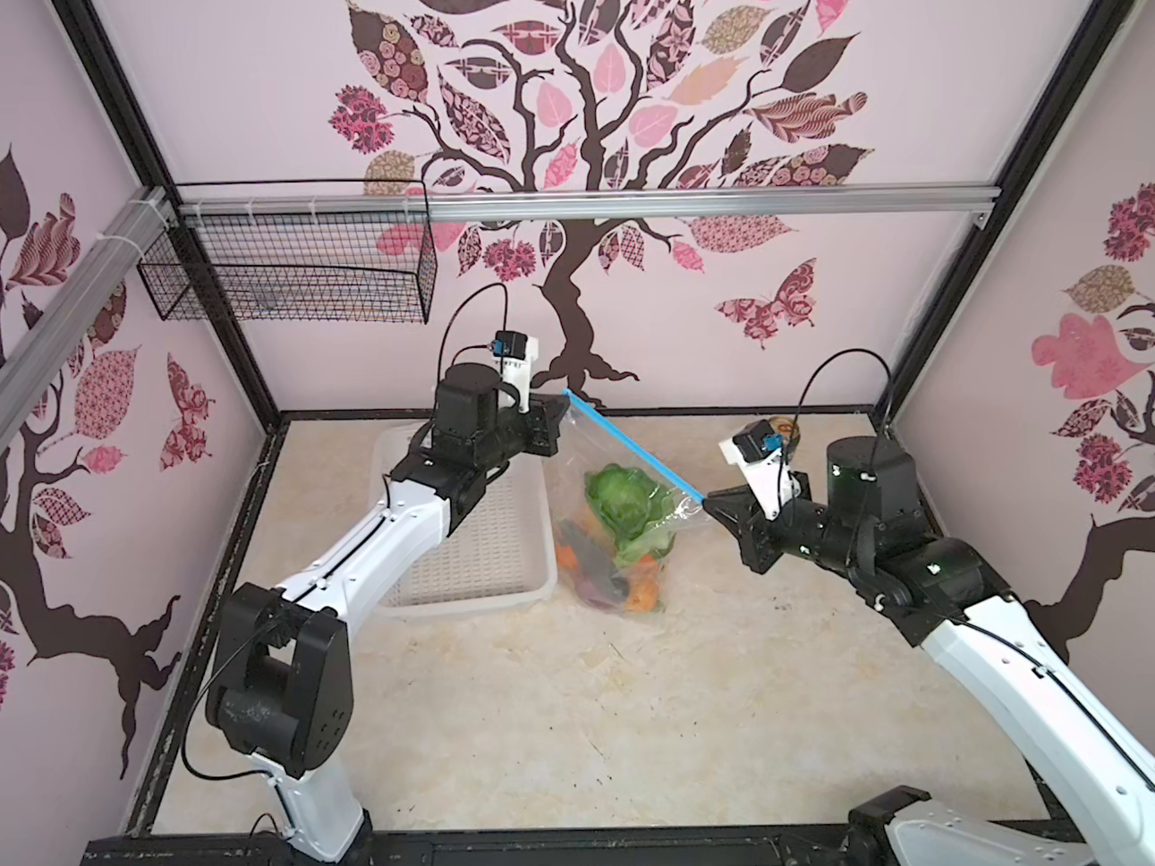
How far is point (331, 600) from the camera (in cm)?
49.4
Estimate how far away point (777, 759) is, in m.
0.847
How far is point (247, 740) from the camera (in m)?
0.489
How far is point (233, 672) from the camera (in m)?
0.482
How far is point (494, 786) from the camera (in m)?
0.825
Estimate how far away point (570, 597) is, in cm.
97.7
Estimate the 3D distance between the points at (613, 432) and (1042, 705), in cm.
49.0
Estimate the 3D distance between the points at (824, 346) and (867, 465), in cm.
73.0
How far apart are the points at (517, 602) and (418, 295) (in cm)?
43.0
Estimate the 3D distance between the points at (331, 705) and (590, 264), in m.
0.798
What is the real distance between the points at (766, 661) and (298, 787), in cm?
64.6
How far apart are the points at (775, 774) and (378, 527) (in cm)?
61.3
